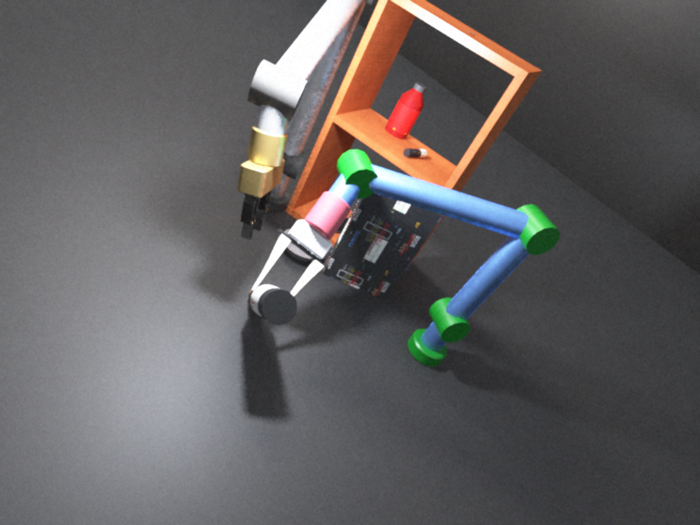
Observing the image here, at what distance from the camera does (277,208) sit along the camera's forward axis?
1.323 metres

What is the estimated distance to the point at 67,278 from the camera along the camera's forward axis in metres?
0.872

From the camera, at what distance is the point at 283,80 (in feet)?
2.730

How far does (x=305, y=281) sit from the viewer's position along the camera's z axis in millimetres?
934

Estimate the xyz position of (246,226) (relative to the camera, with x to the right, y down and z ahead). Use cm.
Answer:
(-20.1, -7.1, 93.7)

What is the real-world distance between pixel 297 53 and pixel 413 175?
0.400m

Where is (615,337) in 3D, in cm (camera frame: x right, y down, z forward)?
(91.9, 25.9, 166.8)

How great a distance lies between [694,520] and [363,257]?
3.225ft

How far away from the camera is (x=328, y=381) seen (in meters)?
0.955

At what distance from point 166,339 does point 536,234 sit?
709 millimetres

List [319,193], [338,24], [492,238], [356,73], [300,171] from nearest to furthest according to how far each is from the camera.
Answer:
[338,24] → [356,73] → [319,193] → [300,171] → [492,238]

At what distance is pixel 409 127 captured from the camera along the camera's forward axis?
4.082ft

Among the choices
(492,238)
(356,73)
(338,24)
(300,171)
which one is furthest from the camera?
(492,238)

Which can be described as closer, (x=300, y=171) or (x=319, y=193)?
(x=319, y=193)

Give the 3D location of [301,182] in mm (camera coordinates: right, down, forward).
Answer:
(-131, -216, 1298)

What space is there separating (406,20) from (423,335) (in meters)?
0.764

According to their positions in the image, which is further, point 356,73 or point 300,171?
point 300,171

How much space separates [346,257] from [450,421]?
44.2cm

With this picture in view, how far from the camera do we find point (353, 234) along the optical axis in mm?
1140

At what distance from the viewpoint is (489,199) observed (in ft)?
7.126

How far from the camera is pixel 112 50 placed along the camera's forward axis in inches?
64.83

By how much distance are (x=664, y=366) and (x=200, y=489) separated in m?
1.622

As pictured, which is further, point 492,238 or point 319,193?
point 492,238
